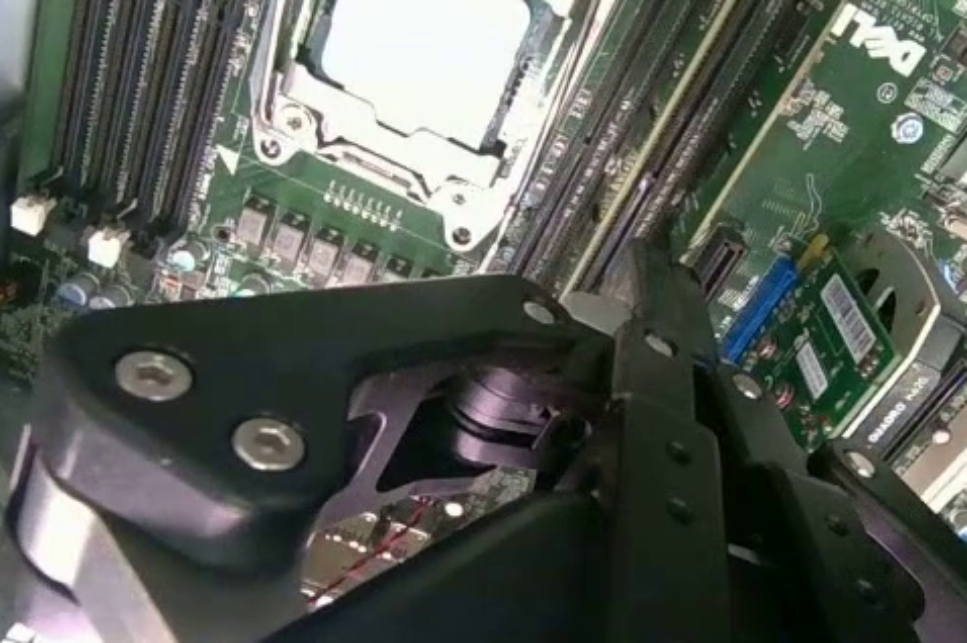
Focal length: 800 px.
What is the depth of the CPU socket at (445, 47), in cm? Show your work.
Real size ≈ 7.7 cm
Opposite edges: (270, 11), (577, 75)
Apparent size = sqrt((577 - 270)^2 + (75 - 11)^2) = 314 px
Depth = focal length * real size / apparent size = 800 * 7.7 / 314 = 19.6 cm
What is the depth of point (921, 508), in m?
0.116
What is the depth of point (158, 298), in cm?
24.1
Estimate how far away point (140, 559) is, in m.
0.065
